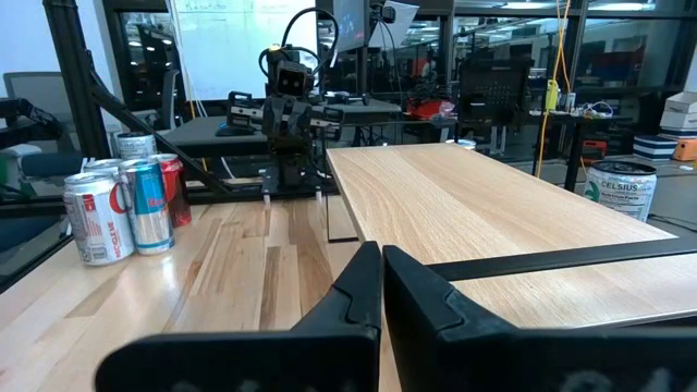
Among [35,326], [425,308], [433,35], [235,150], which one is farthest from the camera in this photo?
[433,35]

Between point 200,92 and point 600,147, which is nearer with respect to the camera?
point 200,92

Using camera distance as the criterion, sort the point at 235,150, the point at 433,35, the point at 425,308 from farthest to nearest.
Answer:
the point at 433,35
the point at 235,150
the point at 425,308

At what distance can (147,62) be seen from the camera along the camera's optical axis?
3.375 meters

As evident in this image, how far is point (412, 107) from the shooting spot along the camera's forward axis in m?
2.860

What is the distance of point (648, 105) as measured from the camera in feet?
14.650

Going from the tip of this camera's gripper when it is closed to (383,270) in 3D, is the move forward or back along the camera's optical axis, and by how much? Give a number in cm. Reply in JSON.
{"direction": "back", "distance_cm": 2.2}

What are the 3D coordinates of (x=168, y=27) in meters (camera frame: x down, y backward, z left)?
(-1.610, -3.347, 1.788)

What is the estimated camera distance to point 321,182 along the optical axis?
76.7 cm

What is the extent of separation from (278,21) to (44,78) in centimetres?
180.8

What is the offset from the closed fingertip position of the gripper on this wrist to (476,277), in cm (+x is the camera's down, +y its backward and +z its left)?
(2.4, -7.6, -5.3)

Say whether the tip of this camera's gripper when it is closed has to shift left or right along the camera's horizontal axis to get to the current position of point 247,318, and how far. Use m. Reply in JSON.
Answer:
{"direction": "left", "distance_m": 0.128}

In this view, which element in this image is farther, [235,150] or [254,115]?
[235,150]

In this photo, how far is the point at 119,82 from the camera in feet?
10.770

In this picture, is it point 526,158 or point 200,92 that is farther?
point 526,158

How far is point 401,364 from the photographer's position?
8.1 centimetres

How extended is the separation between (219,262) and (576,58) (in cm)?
482.6

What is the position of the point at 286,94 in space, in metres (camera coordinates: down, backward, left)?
(-0.163, -0.566, 0.109)

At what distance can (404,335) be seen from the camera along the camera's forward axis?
0.078 metres

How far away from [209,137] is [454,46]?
327.7 centimetres

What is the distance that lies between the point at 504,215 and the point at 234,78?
123.85 inches

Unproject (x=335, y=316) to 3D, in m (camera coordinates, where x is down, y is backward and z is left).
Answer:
(0.021, -0.062, 0.003)

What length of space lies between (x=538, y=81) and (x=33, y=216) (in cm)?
286.7

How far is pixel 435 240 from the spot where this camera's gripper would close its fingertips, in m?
0.129

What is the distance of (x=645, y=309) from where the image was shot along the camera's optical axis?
15.9 cm

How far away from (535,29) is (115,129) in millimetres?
4264

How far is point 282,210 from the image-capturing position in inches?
27.27
